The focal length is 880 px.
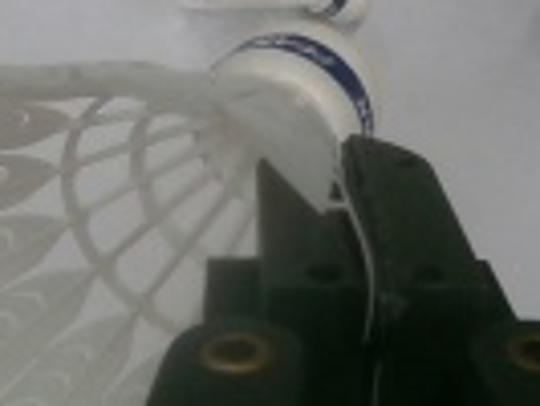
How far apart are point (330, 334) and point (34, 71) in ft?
0.88

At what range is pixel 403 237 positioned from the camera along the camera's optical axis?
0.295 ft

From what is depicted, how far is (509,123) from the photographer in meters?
0.41

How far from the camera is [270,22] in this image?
14.93 inches

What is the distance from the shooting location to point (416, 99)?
39.7cm

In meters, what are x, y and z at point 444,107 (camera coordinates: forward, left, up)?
(0.402, -0.079, 0.044)

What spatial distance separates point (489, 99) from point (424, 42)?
0.04 metres

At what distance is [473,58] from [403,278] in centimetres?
35.3

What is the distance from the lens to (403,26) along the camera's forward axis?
1.336 ft

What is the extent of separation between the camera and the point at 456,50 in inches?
16.31

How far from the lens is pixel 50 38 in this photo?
33.9 cm

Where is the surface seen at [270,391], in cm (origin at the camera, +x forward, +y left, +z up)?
(6.8, 0.0, -1.4)

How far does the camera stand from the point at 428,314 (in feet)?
0.26

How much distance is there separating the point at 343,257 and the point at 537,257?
0.33 meters

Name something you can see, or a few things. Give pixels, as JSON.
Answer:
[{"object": "cork", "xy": [302, 79]}]
